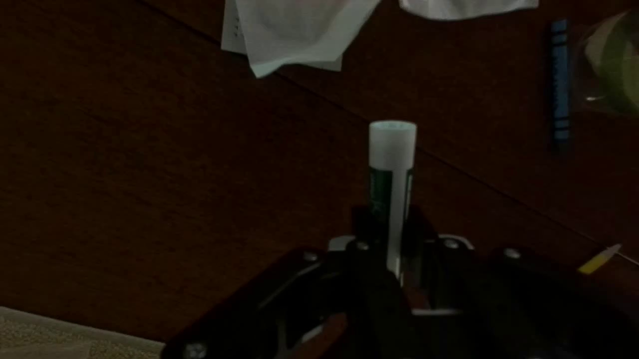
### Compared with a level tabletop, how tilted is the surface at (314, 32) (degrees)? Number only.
17

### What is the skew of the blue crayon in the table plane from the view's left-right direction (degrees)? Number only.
79

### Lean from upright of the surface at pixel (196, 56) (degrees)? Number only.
90

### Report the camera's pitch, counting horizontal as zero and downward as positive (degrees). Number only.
74

